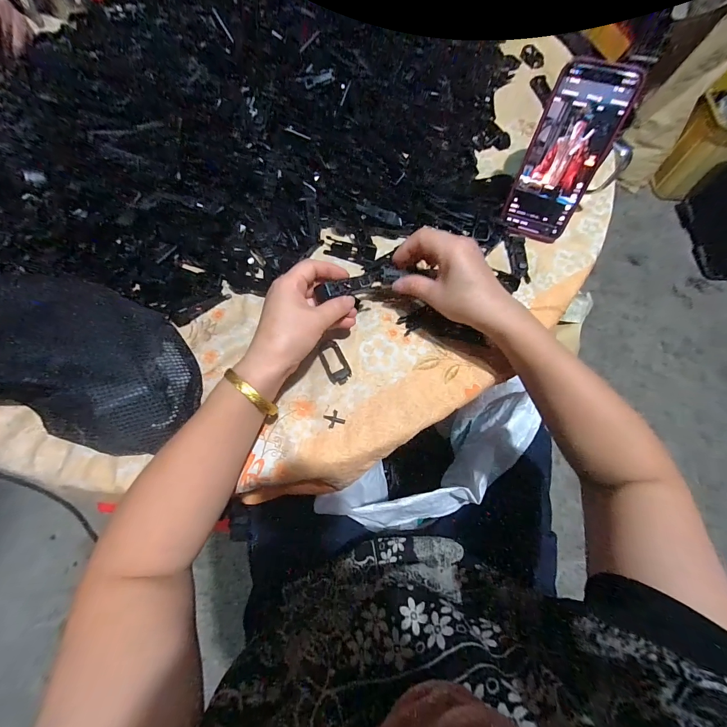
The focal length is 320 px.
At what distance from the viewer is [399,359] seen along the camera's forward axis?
1.145 feet

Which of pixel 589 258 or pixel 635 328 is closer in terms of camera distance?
pixel 589 258

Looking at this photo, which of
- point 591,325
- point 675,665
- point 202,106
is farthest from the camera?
point 591,325

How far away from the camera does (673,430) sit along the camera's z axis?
3.683 feet

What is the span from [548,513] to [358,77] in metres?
0.696

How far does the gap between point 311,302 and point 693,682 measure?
0.354m

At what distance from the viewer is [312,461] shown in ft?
1.020

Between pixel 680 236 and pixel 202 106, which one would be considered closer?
pixel 202 106

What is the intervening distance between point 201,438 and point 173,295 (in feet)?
0.655

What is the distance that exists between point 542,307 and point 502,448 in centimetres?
23.9

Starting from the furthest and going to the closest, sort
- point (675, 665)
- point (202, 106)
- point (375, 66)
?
point (375, 66)
point (202, 106)
point (675, 665)

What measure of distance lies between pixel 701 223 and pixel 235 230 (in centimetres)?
154.0

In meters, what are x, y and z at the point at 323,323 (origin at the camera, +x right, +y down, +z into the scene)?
(-0.036, -0.035, 0.281)

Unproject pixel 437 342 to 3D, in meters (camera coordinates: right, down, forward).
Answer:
(0.082, -0.023, 0.353)

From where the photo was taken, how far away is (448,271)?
0.938ft

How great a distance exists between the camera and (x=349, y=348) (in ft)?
1.160

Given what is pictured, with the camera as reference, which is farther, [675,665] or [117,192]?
[117,192]

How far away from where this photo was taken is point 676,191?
1131 millimetres

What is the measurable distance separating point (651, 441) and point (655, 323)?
1.141 metres

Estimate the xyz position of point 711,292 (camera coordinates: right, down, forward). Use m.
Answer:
(1.148, -0.233, 1.045)

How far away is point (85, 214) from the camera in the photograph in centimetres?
35.2

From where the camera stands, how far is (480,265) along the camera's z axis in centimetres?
28.6

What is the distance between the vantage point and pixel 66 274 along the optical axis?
13.69 inches
